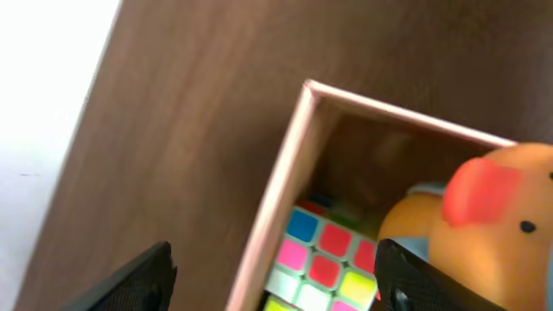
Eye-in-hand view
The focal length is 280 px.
<question>Along the optical axis, what's the offset from pixel (179, 276) to pixel (64, 199)?</question>
<answer>roughly 55 mm</answer>
<question>ok so pixel (263, 227) and pixel (69, 173), which one is further away from the camera in this shot</question>
<answer>pixel (69, 173)</answer>
<question>Is the separation between pixel (203, 84) and the camera under 100 mm? Return a boolean.</question>
<answer>false</answer>
<question>Camera-to-pixel (28, 245) range?</question>
<answer>roughly 343 mm</answer>
<question>Is pixel (346, 148) at less than 400 mm from the camera? Return a boolean.</question>
<answer>true</answer>
